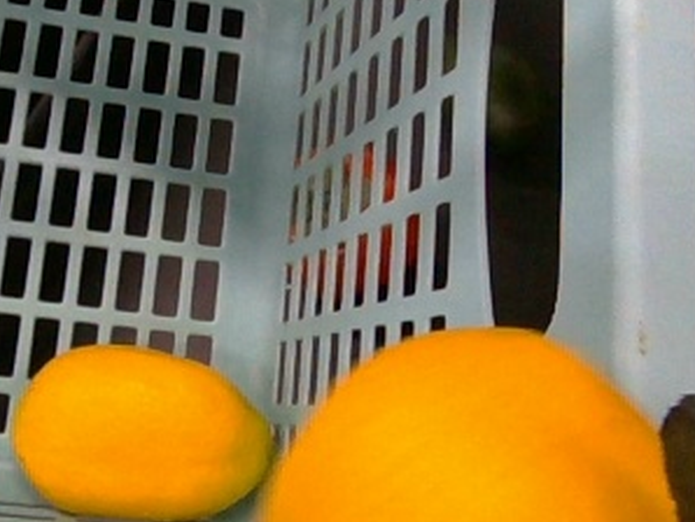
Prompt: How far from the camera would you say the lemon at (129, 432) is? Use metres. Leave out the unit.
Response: 0.285

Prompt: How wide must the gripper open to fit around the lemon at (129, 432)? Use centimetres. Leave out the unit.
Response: 5.2

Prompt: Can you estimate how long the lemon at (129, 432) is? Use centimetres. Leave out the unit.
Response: 8.3

